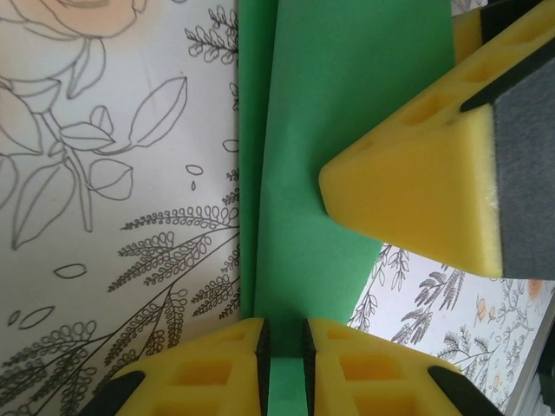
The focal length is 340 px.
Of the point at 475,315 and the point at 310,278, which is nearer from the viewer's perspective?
the point at 310,278

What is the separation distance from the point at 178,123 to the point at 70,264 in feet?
0.13

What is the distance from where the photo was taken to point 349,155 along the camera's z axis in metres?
0.08

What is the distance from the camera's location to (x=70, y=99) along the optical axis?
6.7cm

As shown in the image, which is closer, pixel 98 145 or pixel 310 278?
pixel 98 145

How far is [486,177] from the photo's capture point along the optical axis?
5.1 cm

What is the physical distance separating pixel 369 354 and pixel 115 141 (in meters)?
0.07

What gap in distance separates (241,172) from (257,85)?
24mm

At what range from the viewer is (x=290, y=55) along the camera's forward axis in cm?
8.1

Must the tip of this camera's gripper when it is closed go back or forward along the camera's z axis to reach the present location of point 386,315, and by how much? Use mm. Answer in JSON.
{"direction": "forward", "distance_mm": 48}

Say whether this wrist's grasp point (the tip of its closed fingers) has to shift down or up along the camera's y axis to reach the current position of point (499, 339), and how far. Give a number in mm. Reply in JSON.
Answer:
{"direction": "down", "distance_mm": 55}

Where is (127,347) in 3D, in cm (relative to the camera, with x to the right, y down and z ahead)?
(-3.5, 3.2, 7.7)

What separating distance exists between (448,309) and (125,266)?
165 mm

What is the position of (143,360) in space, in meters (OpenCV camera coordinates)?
(-0.027, 0.031, 0.067)

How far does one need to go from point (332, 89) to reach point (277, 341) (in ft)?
0.23

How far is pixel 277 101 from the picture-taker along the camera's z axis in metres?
0.08

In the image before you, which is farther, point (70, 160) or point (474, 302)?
point (474, 302)

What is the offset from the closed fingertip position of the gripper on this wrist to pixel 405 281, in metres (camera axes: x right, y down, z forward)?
(0.053, -0.002, 0.054)

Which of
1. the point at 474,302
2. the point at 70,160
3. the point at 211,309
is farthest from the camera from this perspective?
the point at 474,302

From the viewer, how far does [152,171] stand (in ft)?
0.26

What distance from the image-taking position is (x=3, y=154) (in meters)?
0.06

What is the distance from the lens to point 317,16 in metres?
0.08

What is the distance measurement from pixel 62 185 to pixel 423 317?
157 millimetres

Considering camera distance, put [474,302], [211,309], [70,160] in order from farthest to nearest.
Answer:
[474,302]
[211,309]
[70,160]

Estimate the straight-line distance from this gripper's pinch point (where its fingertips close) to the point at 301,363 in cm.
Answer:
1.2

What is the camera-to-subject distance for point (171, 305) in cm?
8.3

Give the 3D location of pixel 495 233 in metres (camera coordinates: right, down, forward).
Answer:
(0.035, 0.004, 0.054)
